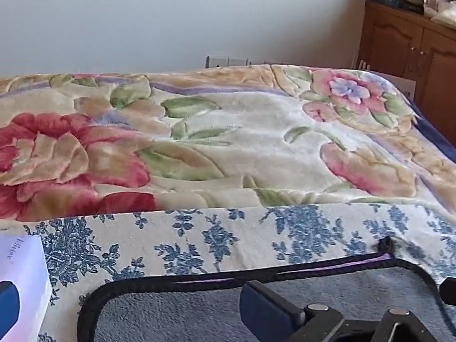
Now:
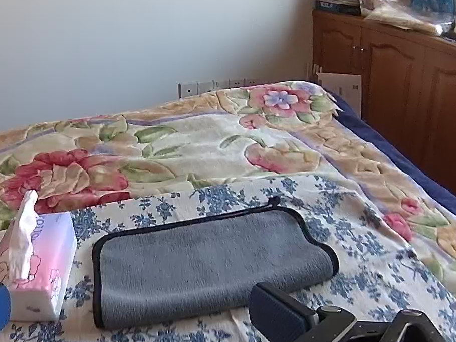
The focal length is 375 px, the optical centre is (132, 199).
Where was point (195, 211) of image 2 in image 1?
[270, 250]
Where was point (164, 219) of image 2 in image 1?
[217, 261]
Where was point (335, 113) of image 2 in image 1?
[414, 120]
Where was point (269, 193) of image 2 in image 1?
[375, 230]
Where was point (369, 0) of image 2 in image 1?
[434, 0]
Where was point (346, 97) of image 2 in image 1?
hidden
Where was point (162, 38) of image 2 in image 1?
[196, 0]
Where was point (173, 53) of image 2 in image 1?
[205, 20]
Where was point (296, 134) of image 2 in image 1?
[377, 138]
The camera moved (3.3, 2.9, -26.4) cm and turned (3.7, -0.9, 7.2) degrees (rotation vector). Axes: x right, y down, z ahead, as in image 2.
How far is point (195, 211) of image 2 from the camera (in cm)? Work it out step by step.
In image 1: (270, 250)
Lens distortion: too large to triangulate
Depth by eye ≈ 56.2 cm
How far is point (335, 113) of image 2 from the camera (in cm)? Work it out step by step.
In image 1: (414, 120)
Lens distortion: too large to triangulate
Depth by eye ≈ 86.5 cm
